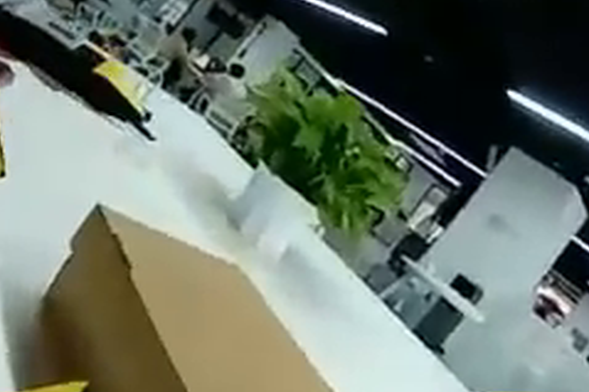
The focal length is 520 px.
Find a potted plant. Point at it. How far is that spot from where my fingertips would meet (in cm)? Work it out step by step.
Where the fingertips would meet: pixel (309, 376), depth ≈ 12.8 cm
Potted plant: pixel (329, 168), depth ≈ 91.0 cm
Ahead = object depth - fingertip depth = 91.0 - 12.8 = 78.2 cm
Right of the fingertips ≈ 9.8 cm
Down from the fingertips ≈ -4.8 cm
Straight-line distance = √(ahead² + right² + down²) = √(78.2² + 9.8² + (-4.8)²) = 79.0 cm
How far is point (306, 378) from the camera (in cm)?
33.3
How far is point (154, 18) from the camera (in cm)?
556.0
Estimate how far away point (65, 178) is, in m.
0.596
